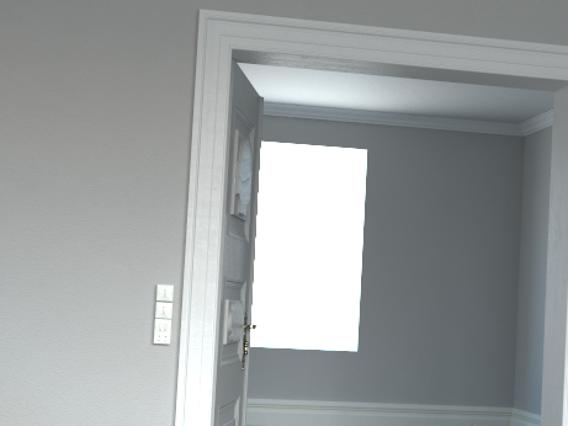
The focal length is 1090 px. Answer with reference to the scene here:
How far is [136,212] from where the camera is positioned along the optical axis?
4069mm

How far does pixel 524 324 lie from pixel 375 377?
131 centimetres

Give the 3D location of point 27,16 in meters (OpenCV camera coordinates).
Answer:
(-0.94, -0.72, 4.07)

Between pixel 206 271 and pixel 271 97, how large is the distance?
186 inches

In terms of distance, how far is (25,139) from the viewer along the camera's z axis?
4031mm

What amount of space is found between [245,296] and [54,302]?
1.10 meters

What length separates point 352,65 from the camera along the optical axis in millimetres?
4316

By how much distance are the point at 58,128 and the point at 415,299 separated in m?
5.40

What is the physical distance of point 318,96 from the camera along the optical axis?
27.8ft

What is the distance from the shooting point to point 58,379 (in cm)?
398

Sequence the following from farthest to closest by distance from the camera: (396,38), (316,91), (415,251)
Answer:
(415,251) > (316,91) > (396,38)

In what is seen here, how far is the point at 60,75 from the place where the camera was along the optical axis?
13.3ft

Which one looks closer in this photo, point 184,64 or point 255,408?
point 184,64

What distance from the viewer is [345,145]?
9.00 metres

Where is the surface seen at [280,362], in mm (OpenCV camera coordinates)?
(-29, 1207, 8784)

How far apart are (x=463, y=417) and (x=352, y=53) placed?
5394 millimetres

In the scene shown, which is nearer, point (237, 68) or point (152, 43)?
point (152, 43)

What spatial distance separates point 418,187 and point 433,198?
16cm

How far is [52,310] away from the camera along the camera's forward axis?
4.00 m

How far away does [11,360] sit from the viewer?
396 cm

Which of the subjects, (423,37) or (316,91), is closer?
(423,37)

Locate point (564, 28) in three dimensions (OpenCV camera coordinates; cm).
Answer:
(113, -74, 437)

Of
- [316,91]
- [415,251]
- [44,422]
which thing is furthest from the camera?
[415,251]
